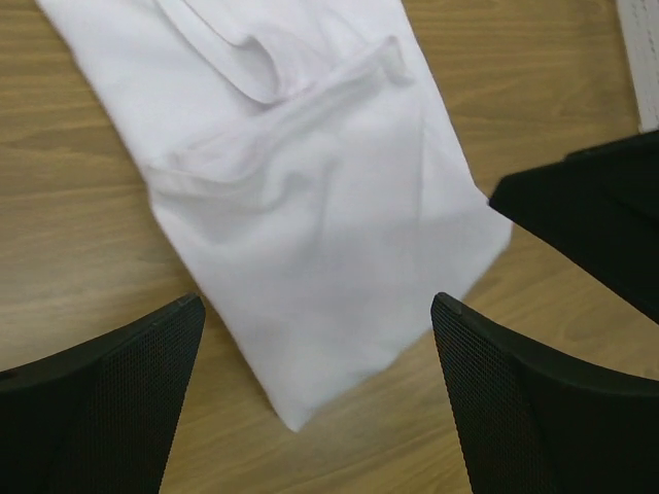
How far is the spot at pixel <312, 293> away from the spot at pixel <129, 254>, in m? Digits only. 0.109
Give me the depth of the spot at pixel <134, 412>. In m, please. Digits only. 0.099
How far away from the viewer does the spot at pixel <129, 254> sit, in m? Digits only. 0.231
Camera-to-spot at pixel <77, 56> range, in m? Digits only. 0.227
